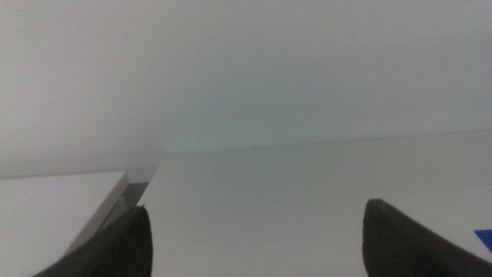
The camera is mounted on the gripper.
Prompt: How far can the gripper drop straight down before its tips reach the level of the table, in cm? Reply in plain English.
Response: To bring its tips level with the table, the hand must descend 19.9 cm.

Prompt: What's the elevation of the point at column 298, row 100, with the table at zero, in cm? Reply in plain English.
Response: The point at column 298, row 100 is 8.5 cm above the table.

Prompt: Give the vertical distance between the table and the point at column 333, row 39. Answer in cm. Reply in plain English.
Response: Relative to the table, the height of the point at column 333, row 39 is 18.6 cm.

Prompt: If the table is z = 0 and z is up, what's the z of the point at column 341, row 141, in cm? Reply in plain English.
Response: Measured up from the table, the point at column 341, row 141 is at 0.0 cm.

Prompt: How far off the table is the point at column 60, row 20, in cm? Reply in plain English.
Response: Measured up from the table, the point at column 60, row 20 is at 26.1 cm.

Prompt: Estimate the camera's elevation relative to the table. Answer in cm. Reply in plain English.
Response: The camera is 27.2 cm above the table.

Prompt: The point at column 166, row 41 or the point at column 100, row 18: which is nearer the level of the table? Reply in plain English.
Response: The one that's lower is the point at column 166, row 41.

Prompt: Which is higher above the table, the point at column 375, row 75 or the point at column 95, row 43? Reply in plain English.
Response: The one that's higher is the point at column 95, row 43.

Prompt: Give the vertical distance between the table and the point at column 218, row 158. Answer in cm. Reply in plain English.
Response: Relative to the table, the height of the point at column 218, row 158 is 0.0 cm.

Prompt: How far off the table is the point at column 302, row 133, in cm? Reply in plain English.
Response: Relative to the table, the height of the point at column 302, row 133 is 2.0 cm.

